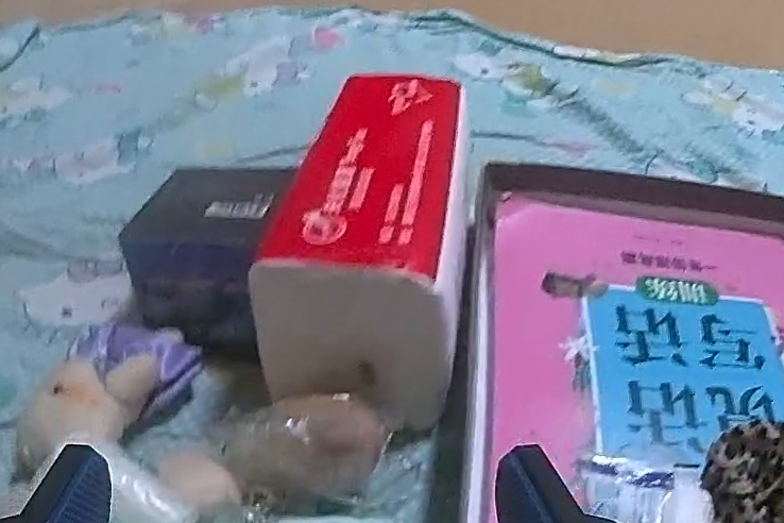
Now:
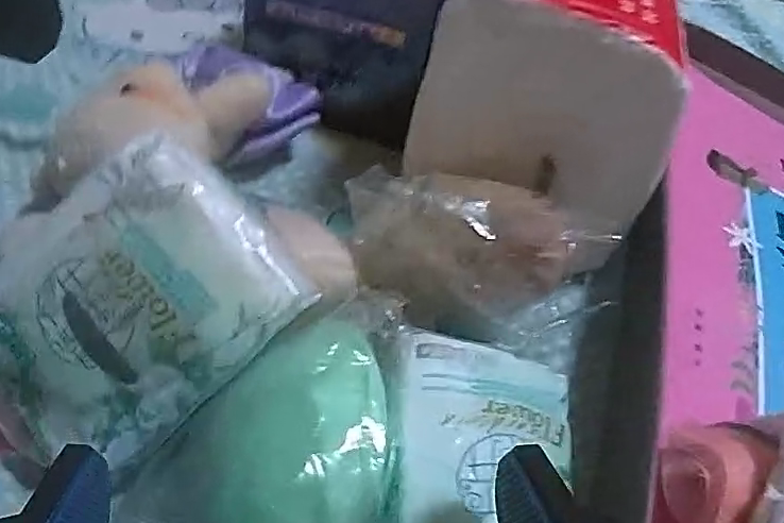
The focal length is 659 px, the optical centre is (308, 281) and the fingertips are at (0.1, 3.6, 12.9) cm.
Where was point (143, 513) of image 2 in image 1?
out of view
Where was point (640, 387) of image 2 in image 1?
[457, 518]
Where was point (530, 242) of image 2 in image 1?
[342, 441]
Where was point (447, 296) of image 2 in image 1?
[301, 486]
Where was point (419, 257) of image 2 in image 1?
[274, 466]
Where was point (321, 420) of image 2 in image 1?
out of view
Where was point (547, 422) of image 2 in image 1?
out of view
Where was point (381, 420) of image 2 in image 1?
out of view
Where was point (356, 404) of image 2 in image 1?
out of view
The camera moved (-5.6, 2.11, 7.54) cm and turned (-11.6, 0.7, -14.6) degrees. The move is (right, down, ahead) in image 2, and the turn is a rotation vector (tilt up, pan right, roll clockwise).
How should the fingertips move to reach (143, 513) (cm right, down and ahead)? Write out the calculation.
Same point in image 1: out of view, so can't triangulate
Depth by eye ≈ 13.7 cm
Right of the camera ≈ -3.7 cm
Down from the camera ≈ 5.2 cm
From the fingertips = (right, down, depth) - fingertips = (-3.7, 5.2, 13.7) - (0.1, 3.6, 12.9) = (-3.8, 1.6, 0.8) cm
Between the fingers? maybe
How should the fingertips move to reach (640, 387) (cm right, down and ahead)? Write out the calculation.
Same point in image 1: (457, 518)
Lens distortion: too large to triangulate
Depth by eye ≈ 16.0 cm
Right of the camera ≈ 8.9 cm
Down from the camera ≈ 2.9 cm
From the fingertips = (right, down, depth) - fingertips = (8.9, 2.9, 16.0) - (0.1, 3.6, 12.9) = (8.8, -0.7, 3.1) cm
Between the fingers? no
